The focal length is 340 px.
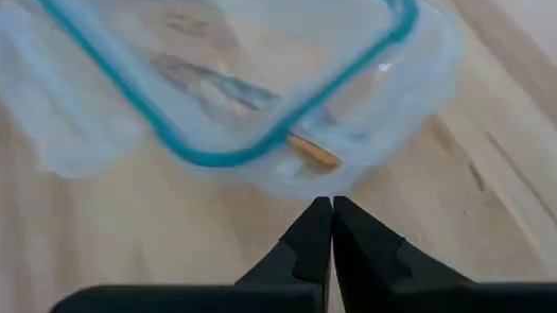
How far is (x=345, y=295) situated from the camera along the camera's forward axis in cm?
8.7

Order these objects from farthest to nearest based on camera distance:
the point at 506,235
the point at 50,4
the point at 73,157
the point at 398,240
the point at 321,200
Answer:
the point at 50,4 → the point at 73,157 → the point at 506,235 → the point at 321,200 → the point at 398,240

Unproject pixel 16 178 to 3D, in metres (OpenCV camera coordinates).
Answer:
(-0.136, 0.012, 0.187)

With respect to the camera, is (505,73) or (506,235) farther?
(505,73)

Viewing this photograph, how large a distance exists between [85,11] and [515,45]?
0.921 feet

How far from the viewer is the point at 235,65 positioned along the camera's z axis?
21.0 centimetres

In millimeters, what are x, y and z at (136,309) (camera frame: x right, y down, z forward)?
(-14, 15, 36)

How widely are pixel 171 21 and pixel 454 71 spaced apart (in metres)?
0.182

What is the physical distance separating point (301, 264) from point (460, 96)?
0.172 m

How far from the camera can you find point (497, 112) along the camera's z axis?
18.5 centimetres

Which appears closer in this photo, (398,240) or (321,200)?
(398,240)

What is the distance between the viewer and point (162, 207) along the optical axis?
0.574 ft

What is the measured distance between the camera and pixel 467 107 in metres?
0.188

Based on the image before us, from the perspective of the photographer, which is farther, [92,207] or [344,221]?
[92,207]

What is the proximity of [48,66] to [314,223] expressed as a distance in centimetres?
21.4

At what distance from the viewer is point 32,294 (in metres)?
0.161

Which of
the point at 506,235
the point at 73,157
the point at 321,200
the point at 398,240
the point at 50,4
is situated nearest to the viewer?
the point at 398,240

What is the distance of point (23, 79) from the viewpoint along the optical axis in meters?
0.216

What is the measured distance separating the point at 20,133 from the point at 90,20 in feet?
0.281

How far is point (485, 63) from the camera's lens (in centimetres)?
20.1

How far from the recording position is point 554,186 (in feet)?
0.542

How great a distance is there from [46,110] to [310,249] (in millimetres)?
199

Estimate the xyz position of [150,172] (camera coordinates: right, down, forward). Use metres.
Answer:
(-0.066, 0.008, 0.183)
